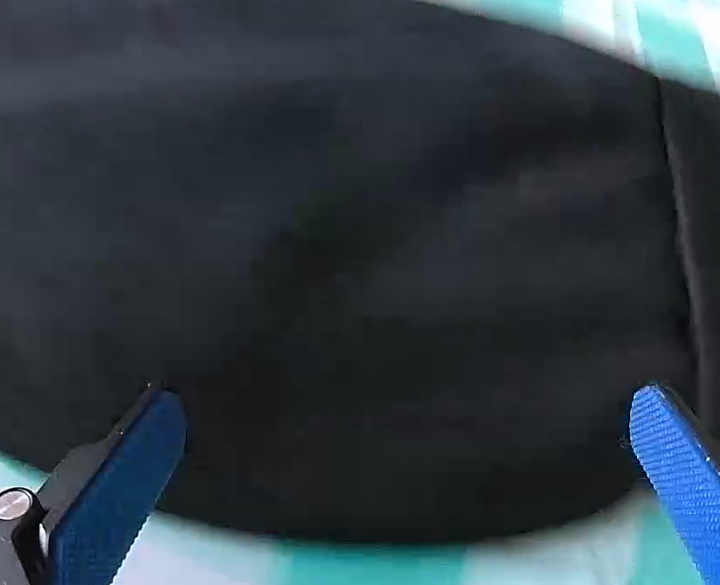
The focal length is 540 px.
Q: From where this photo was taken, how far away is point (x=690, y=39) (inches)? Roughly is fine. Tell me briefly.
A: Looking through the camera, point (x=690, y=39) is about 12 in away.
Q: hey which is further back, point (x=12, y=180) or point (x=110, y=7)
Tell me briefly.
A: Of the two, point (x=12, y=180) and point (x=110, y=7), the farther is point (x=110, y=7).
Q: camera to point (x=674, y=364) distance pls
(in inches) Roughly is fine. Tell me briefly.
A: Measured from the camera, point (x=674, y=364) is 7 in away.
Q: 3 in: is point (x=504, y=408) farther than that from the camera? Write 1 for yes and 0 for no.
A: 1
Q: Has point (x=543, y=557) got more than 9.2 in of space between it and the camera? Write 1 for yes and 0 for no.
A: 0
